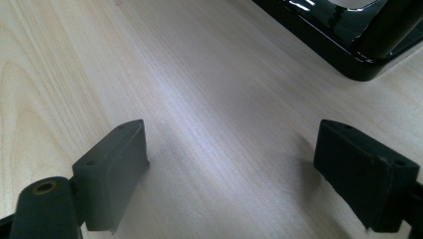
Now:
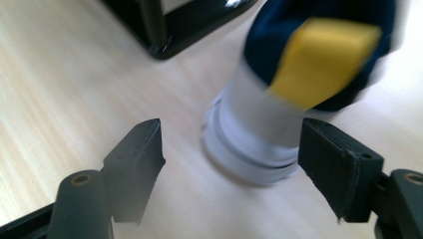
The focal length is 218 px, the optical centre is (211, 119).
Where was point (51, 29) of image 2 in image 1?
[185, 23]
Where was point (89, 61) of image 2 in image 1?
[247, 70]
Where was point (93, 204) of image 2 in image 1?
on the gripper
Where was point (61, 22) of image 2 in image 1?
[198, 14]
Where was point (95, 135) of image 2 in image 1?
[284, 201]
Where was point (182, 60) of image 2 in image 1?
[394, 80]
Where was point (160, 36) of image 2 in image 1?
[396, 38]
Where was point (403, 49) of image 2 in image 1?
out of view
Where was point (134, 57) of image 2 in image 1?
[315, 70]
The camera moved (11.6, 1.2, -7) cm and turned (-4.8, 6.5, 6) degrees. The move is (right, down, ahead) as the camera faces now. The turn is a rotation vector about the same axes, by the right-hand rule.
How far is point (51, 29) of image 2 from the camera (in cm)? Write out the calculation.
In image 1: (185, 23)
Lens distortion: small
Without the rotation = (185, 23) rotated by (4.8, -6.5, -6) degrees = (146, 3)
Shift in x = 146 - 51 = 95 px
Pixels from centre = 146 - 211 = -65 px
Depth = (focal length * move right - pixels from centre * move ahead) / shift = (218 * 11.6 - (-65) * (-7)) / 95 = (2528.8 - 455) / 95 = 2073.8 / 95 = 21.8 cm
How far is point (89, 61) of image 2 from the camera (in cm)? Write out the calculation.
In image 1: (247, 70)
Lens distortion: small
Without the rotation = (247, 70) rotated by (4.8, -6.5, -6) degrees = (216, 49)
Shift in x = 216 - 89 = 127 px
Pixels from centre = 216 - 211 = 5 px
Depth = (focal length * move right - pixels from centre * move ahead) / shift = (218 * 11.6 - 5 * (-7)) / 127 = (2528.8 - (-35)) / 127 = 2563.8 / 127 = 20.2 cm
